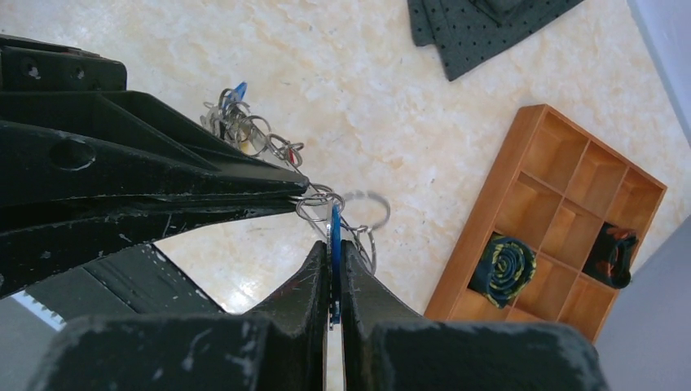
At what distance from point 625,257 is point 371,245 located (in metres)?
0.36

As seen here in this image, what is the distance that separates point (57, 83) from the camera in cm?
11.1

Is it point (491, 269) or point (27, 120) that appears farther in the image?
point (491, 269)

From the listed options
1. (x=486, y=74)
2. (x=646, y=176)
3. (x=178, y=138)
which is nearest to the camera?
(x=178, y=138)

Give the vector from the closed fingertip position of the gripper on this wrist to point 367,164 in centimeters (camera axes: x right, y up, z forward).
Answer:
(3.2, 6.2, 29.2)

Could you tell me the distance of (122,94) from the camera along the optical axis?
135 mm

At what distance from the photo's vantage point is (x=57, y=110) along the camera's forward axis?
107 mm

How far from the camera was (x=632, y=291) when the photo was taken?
622 millimetres

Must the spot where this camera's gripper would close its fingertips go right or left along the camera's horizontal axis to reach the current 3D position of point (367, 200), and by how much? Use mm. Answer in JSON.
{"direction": "right", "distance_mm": 31}

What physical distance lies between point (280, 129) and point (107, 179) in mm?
320

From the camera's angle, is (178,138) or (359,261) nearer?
(359,261)

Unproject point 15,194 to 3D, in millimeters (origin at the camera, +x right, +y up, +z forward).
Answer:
(-77, 1, 81)

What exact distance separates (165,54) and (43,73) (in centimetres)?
30.0

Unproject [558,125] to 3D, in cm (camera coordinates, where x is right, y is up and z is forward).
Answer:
(28.7, 9.8, 47.0)

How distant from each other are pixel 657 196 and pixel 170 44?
2.248 ft

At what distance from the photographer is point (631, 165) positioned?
0.49 m

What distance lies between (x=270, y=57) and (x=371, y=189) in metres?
0.20

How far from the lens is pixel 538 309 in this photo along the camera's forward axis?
0.52 meters

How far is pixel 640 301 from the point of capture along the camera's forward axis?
1.974 feet

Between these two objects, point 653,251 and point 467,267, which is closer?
point 467,267

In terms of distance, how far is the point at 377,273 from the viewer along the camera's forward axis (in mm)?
465

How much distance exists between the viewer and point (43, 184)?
8.5 cm

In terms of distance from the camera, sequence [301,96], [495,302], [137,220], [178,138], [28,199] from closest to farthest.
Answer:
[28,199] < [137,220] < [178,138] < [301,96] < [495,302]

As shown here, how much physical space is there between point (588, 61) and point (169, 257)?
625 millimetres

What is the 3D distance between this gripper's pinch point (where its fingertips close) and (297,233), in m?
0.29

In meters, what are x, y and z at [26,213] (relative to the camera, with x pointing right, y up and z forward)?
(-0.080, -0.004, 0.088)

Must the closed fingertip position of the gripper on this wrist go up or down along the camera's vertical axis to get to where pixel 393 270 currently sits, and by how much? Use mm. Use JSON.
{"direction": "down", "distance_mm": 77}
